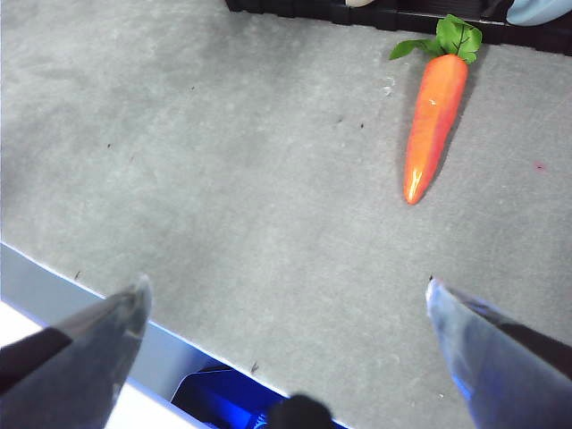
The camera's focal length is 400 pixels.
How far ahead of the fingertips is the carrot at (x=433, y=112), measured along the gripper's pointing direction?
(A) 0.384 metres
(B) 0.245 metres
(C) 0.157 metres
(B) 0.245 metres
so is the carrot at (x=433, y=112) left of the tool tip or what
(A) Yes
(B) No
(B) No
